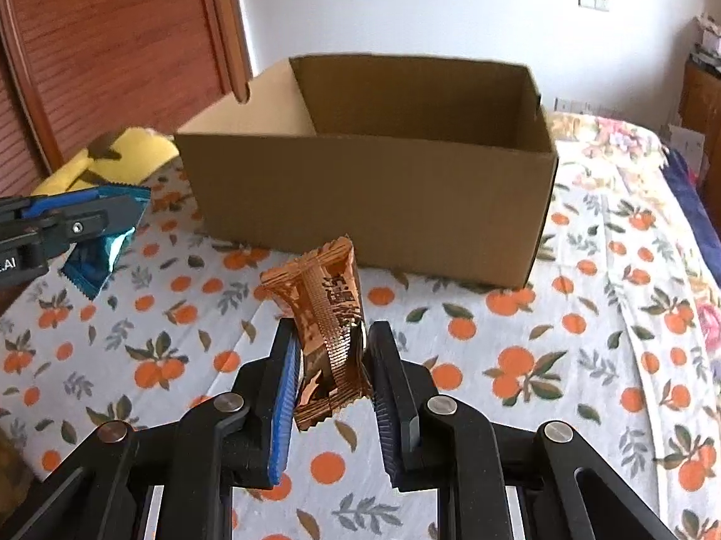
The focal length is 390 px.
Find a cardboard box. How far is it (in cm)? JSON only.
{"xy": [428, 159], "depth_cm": 23.8}
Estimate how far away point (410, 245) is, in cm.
29.3
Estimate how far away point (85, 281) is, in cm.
16.7
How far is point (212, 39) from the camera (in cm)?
110.3
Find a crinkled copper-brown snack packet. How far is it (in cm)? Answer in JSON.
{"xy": [316, 289], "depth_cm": 11.7}
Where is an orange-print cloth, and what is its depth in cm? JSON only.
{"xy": [619, 340], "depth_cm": 22.4}
